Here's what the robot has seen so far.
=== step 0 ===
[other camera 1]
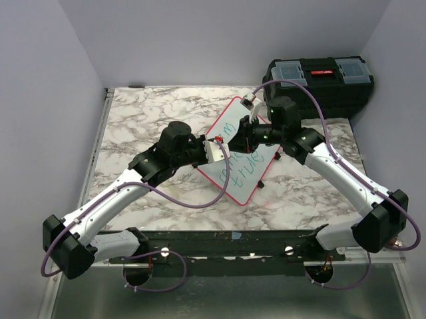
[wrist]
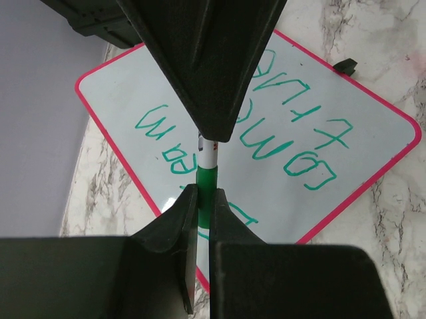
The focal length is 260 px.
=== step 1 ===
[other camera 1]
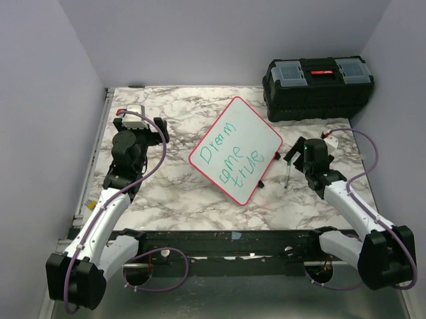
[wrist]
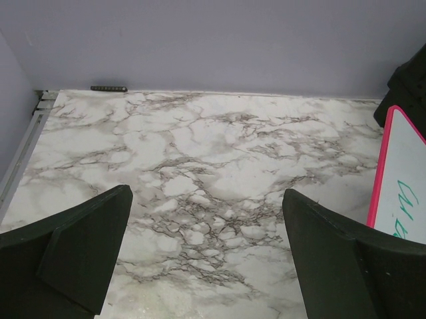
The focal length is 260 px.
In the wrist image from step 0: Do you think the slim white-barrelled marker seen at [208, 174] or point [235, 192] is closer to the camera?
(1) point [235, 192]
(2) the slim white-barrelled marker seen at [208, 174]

2

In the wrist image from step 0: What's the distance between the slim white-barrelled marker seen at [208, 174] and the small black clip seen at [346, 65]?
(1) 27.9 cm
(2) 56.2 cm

1

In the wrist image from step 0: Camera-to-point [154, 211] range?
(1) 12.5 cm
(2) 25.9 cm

2

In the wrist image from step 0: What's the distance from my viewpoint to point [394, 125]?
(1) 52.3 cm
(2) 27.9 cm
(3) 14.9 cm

2

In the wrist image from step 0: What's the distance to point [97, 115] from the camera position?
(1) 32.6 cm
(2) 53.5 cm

1

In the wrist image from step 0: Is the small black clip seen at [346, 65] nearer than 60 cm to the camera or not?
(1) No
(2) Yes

2

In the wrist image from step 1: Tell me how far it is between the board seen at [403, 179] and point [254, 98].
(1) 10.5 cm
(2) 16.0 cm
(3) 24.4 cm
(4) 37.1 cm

4

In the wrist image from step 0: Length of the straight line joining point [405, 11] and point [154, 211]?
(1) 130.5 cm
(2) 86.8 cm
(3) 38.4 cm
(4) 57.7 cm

3

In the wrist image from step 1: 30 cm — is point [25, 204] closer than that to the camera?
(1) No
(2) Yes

1

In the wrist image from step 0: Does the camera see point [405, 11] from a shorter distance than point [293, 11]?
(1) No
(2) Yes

2

